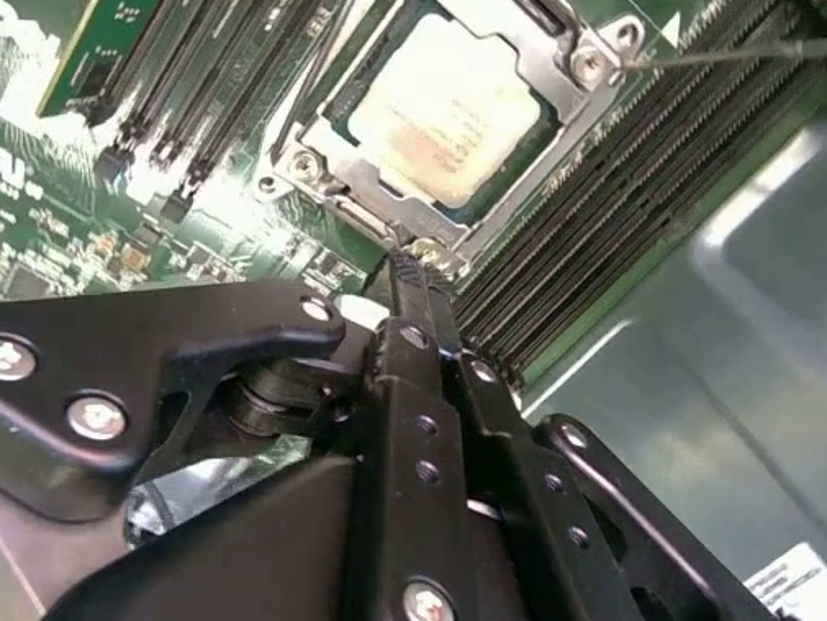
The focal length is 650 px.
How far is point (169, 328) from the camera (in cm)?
8.8
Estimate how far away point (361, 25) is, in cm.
17.1
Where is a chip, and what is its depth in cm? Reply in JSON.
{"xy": [449, 108], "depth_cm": 17.9}
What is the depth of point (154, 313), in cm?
9.0
